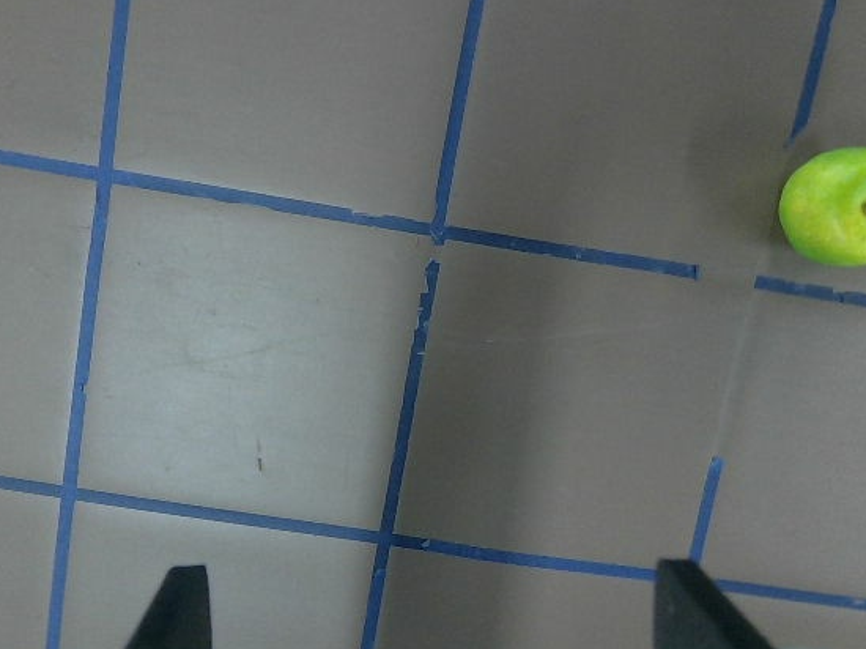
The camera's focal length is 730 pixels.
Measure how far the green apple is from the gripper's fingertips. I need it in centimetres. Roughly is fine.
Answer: about 44 cm
